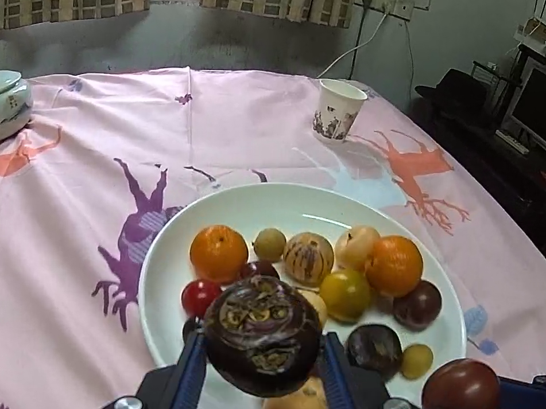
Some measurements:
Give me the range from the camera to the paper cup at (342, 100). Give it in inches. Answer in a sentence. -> Relative to the camera, the paper cup at (342, 100) sits at a depth of 17.4 in.
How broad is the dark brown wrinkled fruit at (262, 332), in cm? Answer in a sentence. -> A grasp on the dark brown wrinkled fruit at (262, 332) requires a jaw opening of about 3.9 cm.
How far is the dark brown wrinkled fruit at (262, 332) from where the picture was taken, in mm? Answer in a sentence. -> The dark brown wrinkled fruit at (262, 332) appears at a camera distance of 109 mm.
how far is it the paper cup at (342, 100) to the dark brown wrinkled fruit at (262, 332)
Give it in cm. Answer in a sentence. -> Between the paper cup at (342, 100) and the dark brown wrinkled fruit at (262, 332), the distance is 42.0 cm.
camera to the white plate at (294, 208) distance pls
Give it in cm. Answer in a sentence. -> The white plate at (294, 208) is at a depth of 34.0 cm.
